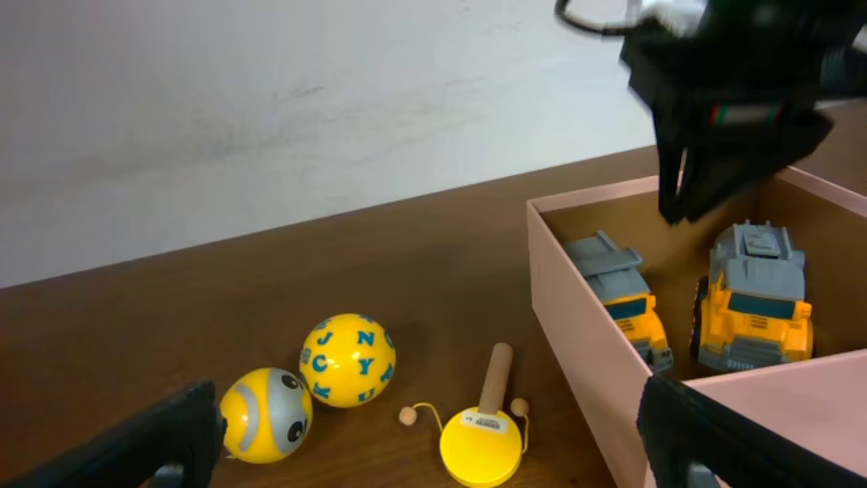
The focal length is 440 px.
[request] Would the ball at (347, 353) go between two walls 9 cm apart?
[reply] yes
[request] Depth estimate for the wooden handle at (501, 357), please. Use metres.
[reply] 0.314 m
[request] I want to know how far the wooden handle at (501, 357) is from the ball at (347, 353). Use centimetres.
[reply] 10.9 cm
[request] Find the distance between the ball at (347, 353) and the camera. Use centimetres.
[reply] 28.2 cm
